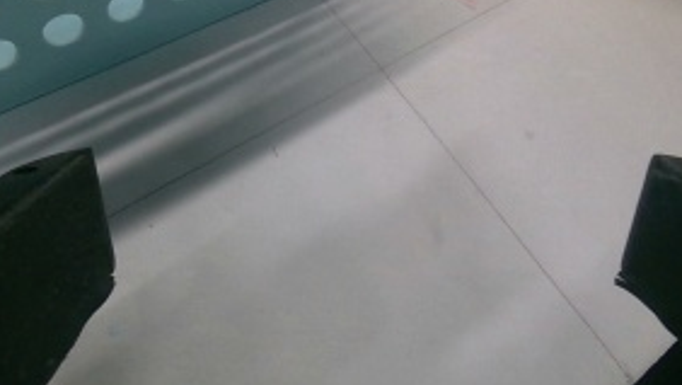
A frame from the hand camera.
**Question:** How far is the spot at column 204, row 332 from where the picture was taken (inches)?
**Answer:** 4.7 in

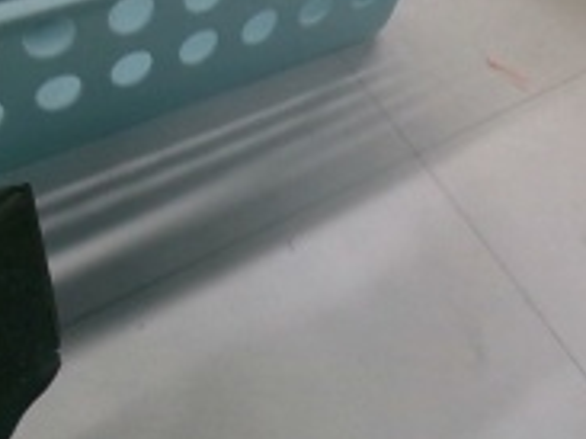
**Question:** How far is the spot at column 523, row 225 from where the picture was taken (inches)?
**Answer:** 6.7 in

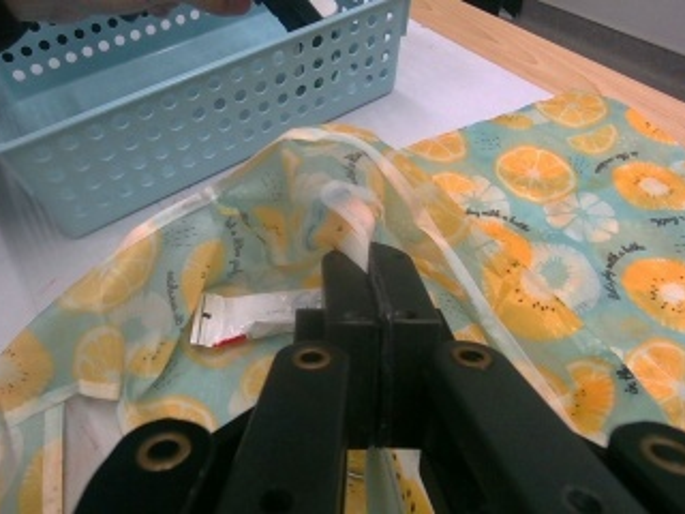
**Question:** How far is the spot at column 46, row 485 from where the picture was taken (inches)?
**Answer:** 7.7 in

